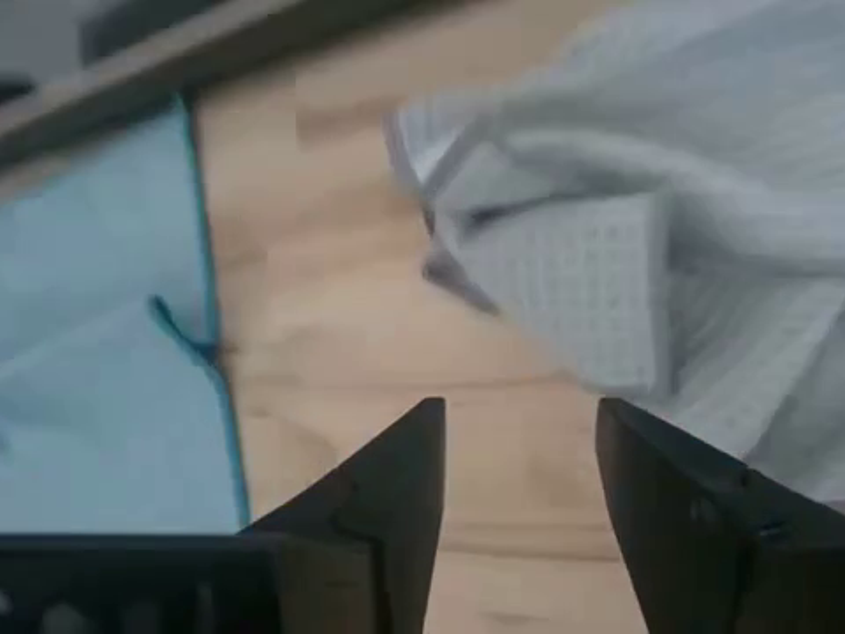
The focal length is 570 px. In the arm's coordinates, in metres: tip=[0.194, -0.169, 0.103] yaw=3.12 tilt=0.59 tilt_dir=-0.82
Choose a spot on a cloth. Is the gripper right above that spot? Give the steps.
Cloth: pixel (724, 203)
Going straight down, the gripper lands at: (619, 386)
Error right in the image ≈ 0.036 m
Error up in the image ≈ 0.066 m
Image right, in the arm's axes = (cos(yaw), sin(yaw)) = (cos(3.12), sin(3.12)) = (-1.000, 0.022)
Image up, in the arm's axes = (-sin(yaw), cos(yaw)) = (-0.022, -1.000)
Move = error right × image right + error up × image up = 0.036 × (-1.000, 0.022) + 0.066 × (-0.022, -1.000) = (-0.037, -0.065) m
Target = tip + move = (0.194, -0.169) + (-0.037, -0.065) = (0.157, -0.234) m
Length of the move = √((-0.037)² + (-0.065)²) = 0.075 m
Lined up (within 0.02 m)? 0.075 ≥ 0.02, so no
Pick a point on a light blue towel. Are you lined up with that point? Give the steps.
Light blue towel: pixel (71, 414)
Going straight down, the gripper lands at: (619, 386)
Error right in the image ≈ -0.332 m
Error up in the image ≈ -0.028 m
Image right, in the arm's axes = (cos(yaw), sin(yaw)) = (cos(3.12), sin(3.12)) = (-1.000, 0.022)
Image up, in the arm's axes = (-sin(yaw), cos(yaw)) = (-0.022, -1.000)
Move = error right × image right + error up × image up = -0.332 × (-1.000, 0.022) + (-0.028) × (-0.022, -1.000) = (0.333, 0.021) m
Target = tip + move = (0.194, -0.169) + (0.333, 0.021) = (0.527, -0.148) m
Length of the move = √(0.333² + 0.021²) = 0.334 m
Lined up (within 0.02 m)? 0.334 ≥ 0.02, so no
